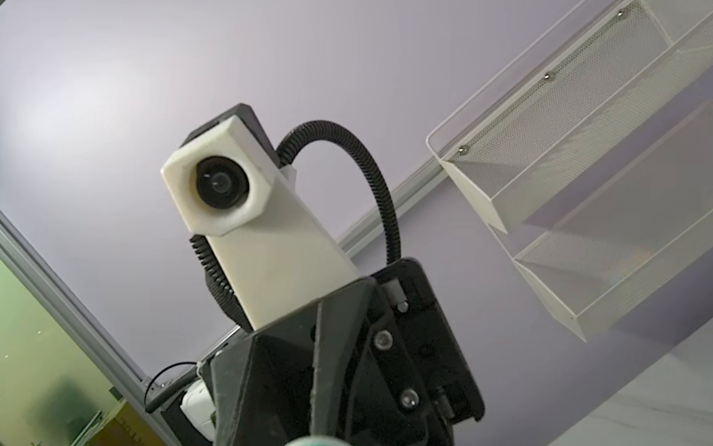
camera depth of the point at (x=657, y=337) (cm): 79.6
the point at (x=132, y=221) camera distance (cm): 73.5
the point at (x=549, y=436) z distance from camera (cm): 82.0
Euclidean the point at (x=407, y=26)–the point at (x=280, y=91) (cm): 18.8
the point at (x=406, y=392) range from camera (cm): 19.1
